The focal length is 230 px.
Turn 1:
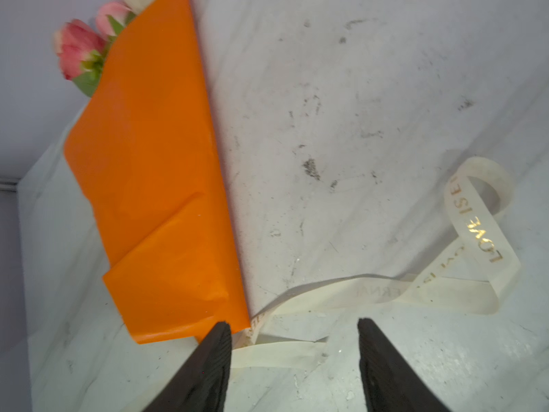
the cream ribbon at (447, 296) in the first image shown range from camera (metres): 0.19
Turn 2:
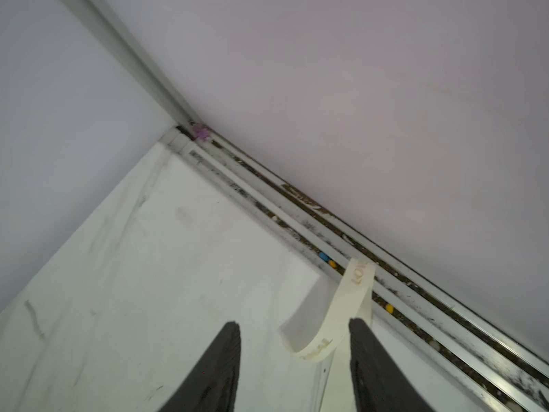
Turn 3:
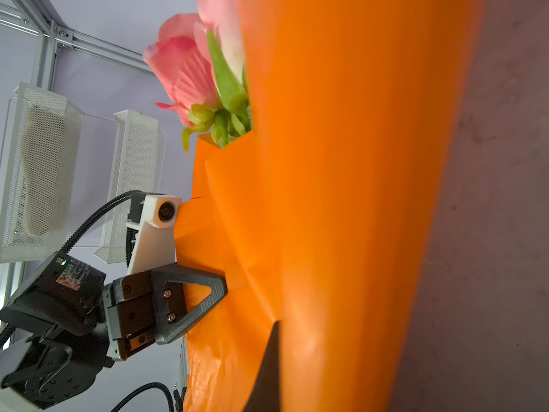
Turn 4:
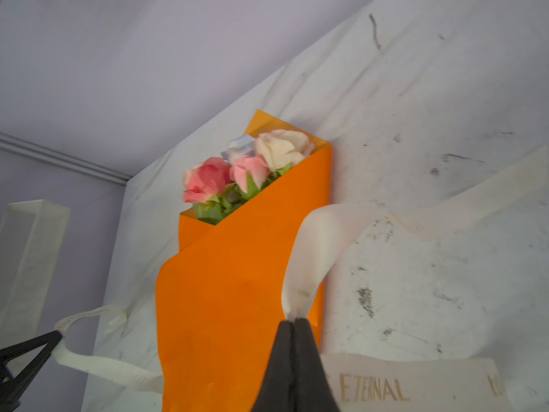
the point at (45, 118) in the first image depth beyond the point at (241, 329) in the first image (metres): 0.27
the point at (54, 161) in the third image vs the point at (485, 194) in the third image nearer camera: point at (485, 194) in the third image
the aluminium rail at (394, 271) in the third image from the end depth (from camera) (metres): 0.28
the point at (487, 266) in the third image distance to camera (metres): 0.06
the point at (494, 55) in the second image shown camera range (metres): 0.06
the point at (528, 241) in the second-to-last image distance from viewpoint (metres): 0.05
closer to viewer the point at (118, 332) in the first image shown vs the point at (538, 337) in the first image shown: point at (538, 337) in the first image shown
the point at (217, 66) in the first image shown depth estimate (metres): 0.35
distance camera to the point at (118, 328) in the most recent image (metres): 0.60
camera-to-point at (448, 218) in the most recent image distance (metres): 0.20
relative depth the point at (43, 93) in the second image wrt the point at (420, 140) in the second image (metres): 0.18
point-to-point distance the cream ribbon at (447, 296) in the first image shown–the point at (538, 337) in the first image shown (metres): 0.06
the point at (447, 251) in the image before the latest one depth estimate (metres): 0.07
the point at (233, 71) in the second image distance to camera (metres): 0.19
